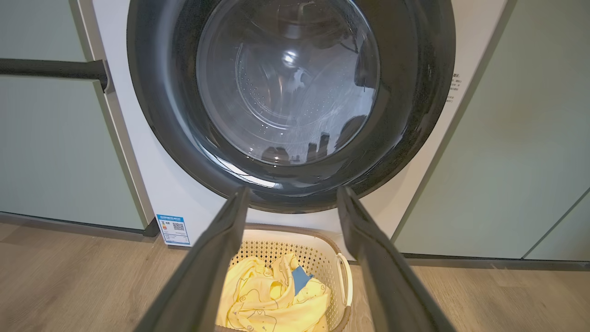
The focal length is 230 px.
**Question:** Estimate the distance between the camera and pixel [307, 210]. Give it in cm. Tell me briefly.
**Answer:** 45.3 cm or so.

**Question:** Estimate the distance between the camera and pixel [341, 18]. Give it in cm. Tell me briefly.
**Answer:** 32.0 cm or so.

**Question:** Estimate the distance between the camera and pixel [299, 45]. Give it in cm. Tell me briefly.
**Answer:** 35.0 cm or so.

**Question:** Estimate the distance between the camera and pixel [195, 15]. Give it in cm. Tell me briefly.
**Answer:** 31.2 cm or so.

